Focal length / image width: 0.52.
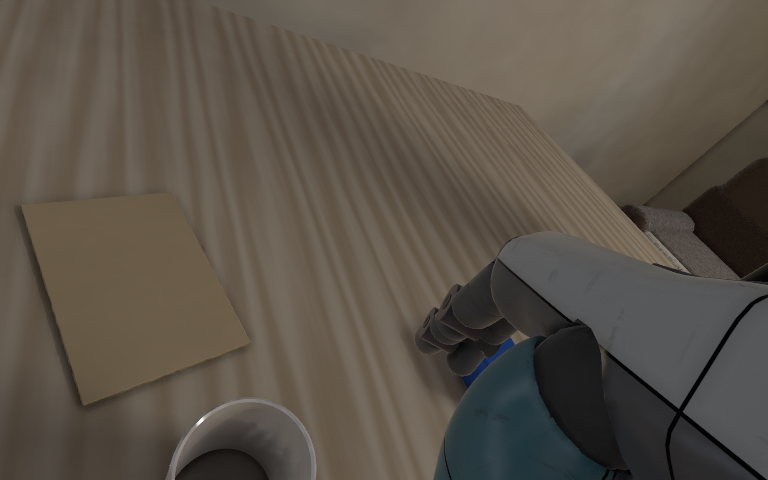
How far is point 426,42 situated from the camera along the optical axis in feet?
6.34

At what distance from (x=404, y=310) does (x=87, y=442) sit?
351mm

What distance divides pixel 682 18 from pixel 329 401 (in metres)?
3.18

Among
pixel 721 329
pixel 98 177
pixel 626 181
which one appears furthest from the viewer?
pixel 626 181

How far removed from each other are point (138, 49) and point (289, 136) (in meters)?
0.28

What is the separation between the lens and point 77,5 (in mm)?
671

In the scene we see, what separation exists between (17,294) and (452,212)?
2.055ft

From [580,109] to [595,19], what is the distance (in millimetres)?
678

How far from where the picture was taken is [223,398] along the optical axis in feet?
1.21

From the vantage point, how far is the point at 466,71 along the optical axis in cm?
216.0

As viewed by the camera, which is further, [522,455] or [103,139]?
[103,139]

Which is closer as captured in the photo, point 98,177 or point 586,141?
point 98,177

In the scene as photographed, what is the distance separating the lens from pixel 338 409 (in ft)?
1.35

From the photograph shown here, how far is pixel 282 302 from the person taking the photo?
0.47 meters

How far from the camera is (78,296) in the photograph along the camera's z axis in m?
0.36

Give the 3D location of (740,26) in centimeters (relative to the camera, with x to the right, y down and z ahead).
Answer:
(241.9, -144.9, 276.0)

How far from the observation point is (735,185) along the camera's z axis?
227.3cm

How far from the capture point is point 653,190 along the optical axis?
14.417ft

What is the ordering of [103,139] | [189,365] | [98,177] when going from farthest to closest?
1. [103,139]
2. [98,177]
3. [189,365]

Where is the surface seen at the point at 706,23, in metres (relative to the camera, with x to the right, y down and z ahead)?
(2.063, -1.385, 2.601)

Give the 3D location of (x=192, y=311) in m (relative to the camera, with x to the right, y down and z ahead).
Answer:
(-0.190, 0.071, 0.404)

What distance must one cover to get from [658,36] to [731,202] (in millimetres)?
1108

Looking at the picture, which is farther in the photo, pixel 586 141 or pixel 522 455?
pixel 586 141
